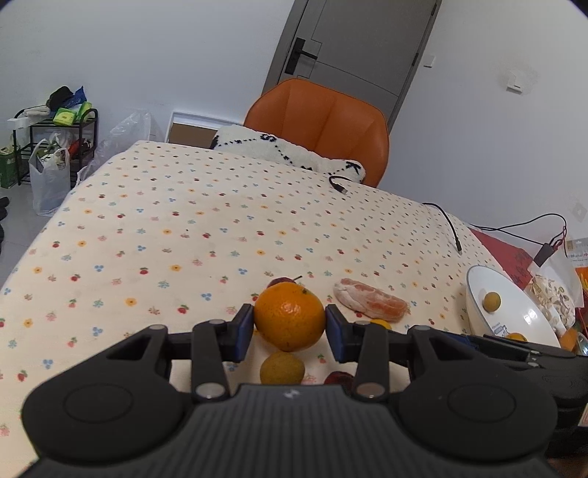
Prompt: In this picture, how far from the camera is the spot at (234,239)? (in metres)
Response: Its depth is about 0.251 metres.

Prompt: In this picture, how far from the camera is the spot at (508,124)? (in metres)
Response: Its depth is about 0.801 metres.

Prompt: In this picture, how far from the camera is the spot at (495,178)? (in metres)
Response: Its depth is about 0.894 metres.

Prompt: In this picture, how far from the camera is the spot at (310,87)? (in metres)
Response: Its depth is about 0.827 metres.

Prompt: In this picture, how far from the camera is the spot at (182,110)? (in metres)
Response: Its depth is about 1.371 metres.

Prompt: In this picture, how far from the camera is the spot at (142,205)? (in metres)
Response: Its depth is about 0.246 metres.

